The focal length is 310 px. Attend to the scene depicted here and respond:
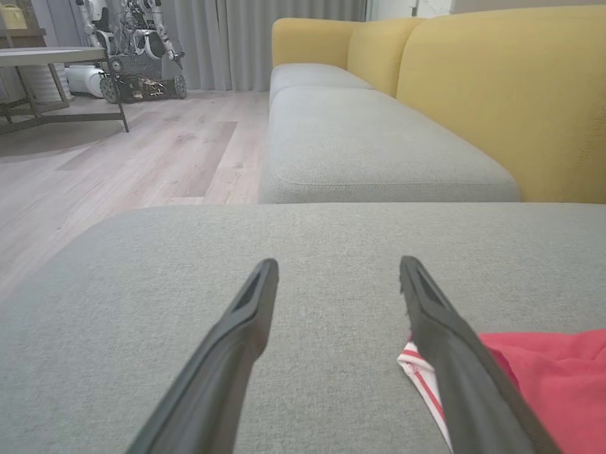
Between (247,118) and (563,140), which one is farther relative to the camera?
(247,118)

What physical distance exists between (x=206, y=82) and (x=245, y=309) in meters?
3.798

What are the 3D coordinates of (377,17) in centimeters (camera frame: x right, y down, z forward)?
(65.2, -183.3, 266.9)

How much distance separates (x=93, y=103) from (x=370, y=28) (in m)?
2.343

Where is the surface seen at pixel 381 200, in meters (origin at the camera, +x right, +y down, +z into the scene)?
(0.154, -0.053, 0.592)

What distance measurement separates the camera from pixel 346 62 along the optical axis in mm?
2535

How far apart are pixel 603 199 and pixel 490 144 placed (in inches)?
11.60

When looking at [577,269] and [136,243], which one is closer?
[577,269]

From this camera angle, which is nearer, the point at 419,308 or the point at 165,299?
the point at 419,308

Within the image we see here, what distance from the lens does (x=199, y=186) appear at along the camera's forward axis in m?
1.358

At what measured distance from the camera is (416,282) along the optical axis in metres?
0.089

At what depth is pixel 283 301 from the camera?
0.263m

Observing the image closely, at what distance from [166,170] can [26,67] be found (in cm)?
178.5

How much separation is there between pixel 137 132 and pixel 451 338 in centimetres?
229.5

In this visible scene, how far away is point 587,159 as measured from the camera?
53.9 centimetres

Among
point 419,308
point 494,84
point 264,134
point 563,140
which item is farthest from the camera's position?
point 264,134

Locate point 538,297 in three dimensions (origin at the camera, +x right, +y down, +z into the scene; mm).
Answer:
(211, 63, 250)

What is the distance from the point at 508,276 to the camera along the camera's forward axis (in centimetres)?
27.6

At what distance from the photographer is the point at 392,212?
1.339 feet

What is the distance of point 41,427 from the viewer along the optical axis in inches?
7.43

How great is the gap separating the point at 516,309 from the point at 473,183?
0.432 meters

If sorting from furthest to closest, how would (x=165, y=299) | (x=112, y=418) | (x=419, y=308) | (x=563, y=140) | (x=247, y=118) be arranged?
(x=247, y=118)
(x=563, y=140)
(x=165, y=299)
(x=112, y=418)
(x=419, y=308)

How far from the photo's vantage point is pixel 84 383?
0.212 metres
